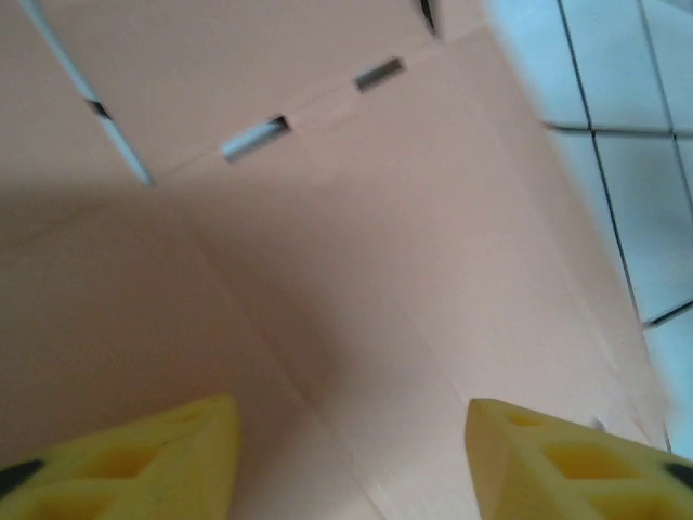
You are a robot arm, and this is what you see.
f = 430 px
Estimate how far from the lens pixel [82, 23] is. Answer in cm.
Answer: 9.4 cm
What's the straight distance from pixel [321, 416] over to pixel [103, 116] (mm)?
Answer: 87 mm
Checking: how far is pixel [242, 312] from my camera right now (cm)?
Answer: 10.3 cm
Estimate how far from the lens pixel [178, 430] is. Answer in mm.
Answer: 75 mm
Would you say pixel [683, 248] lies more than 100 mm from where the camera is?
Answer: yes
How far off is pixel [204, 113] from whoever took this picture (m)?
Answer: 0.105 m
